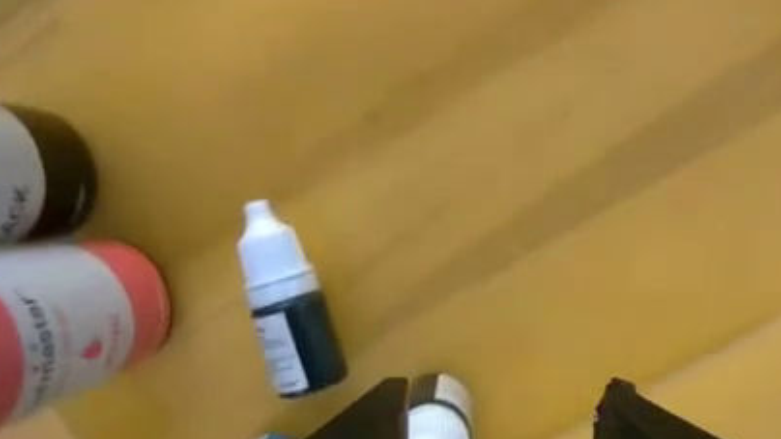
1. Left/right offset of the small dark dropper at 292,314 with respect to the end effector? Reply in plain English.
The left-right offset of the small dark dropper at 292,314 with respect to the end effector is 0.052 m left.
2. Tell me whether the jaws would still fall short of the small dark dropper at 292,314 once pushed 0.08 m along their axis.
No.
